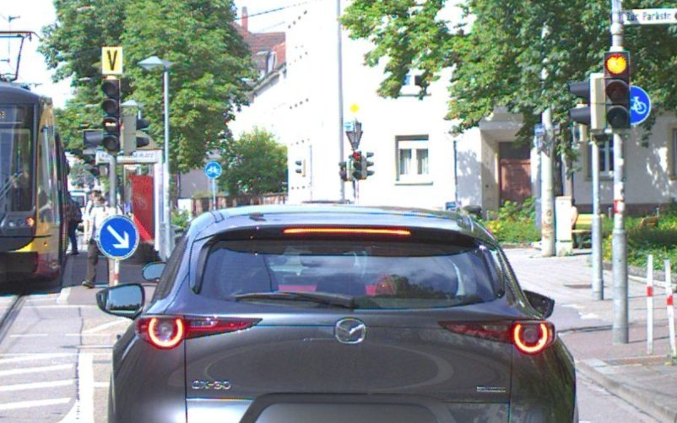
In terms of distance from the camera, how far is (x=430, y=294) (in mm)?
10828

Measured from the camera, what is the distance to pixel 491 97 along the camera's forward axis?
258 feet

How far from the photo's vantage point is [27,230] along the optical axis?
1838 inches

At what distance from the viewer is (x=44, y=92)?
155 ft

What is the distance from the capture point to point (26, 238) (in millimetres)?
46539

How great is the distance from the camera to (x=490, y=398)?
10495mm

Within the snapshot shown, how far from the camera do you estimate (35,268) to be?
47604mm
